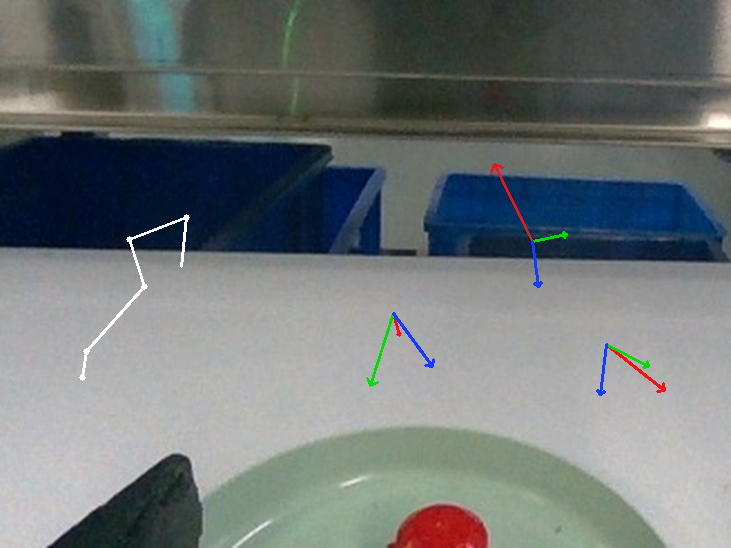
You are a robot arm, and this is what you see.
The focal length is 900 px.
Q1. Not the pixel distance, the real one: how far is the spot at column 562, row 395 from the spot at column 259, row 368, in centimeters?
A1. 14.2 centimetres

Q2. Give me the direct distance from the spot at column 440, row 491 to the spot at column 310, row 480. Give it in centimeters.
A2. 4.9 centimetres

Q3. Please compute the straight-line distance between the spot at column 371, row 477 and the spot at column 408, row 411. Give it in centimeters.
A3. 5.4 centimetres

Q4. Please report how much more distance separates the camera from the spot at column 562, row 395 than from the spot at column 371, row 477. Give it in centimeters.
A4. 5.3 centimetres

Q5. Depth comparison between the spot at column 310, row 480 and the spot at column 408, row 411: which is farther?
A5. the spot at column 408, row 411

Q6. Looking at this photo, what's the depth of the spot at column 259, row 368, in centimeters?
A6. 42.8 centimetres

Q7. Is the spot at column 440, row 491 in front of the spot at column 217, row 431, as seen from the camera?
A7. yes

